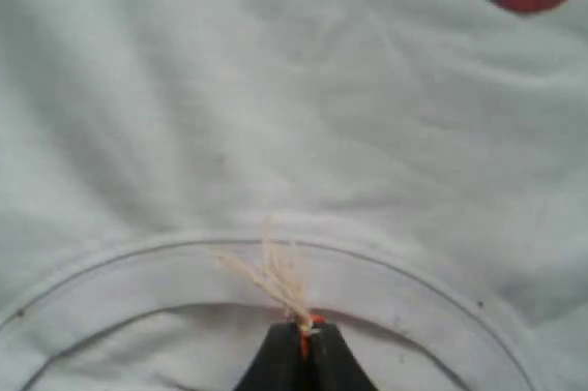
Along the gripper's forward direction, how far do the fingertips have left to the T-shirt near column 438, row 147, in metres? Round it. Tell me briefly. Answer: The T-shirt near column 438, row 147 is 0.04 metres ahead.
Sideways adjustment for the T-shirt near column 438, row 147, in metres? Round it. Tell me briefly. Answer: 0.04 metres right.
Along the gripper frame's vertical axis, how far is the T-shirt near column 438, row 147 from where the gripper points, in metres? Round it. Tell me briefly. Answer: 0.04 metres up in the tool frame.
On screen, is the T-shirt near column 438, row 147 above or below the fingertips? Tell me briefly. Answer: The T-shirt near column 438, row 147 appears above the fingertips in the image.
